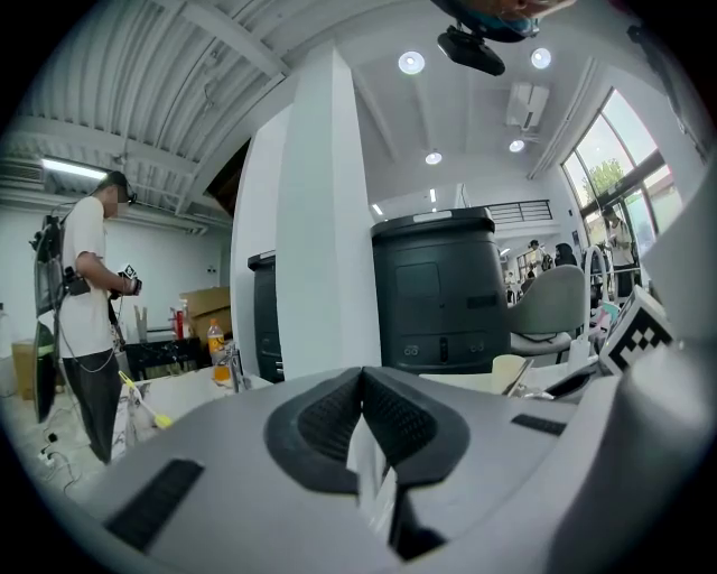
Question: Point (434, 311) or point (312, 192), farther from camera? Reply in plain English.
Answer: Out of point (434, 311) and point (312, 192), the one further from the camera is point (434, 311).

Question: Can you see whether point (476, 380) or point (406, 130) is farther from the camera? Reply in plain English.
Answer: Comparing point (406, 130) and point (476, 380), the more distant object is point (406, 130).

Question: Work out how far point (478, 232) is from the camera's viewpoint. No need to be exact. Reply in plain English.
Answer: In this image, the depth of point (478, 232) is roughly 52 cm.

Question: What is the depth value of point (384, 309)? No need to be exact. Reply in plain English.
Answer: From the viewpoint of this photo, point (384, 309) is 62 cm away.

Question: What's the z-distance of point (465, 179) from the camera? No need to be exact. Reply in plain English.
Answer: In camera coordinates, point (465, 179) has a depth of 490 cm.

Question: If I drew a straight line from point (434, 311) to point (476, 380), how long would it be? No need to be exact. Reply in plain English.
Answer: The Euclidean distance from point (434, 311) to point (476, 380) measures 25 cm.

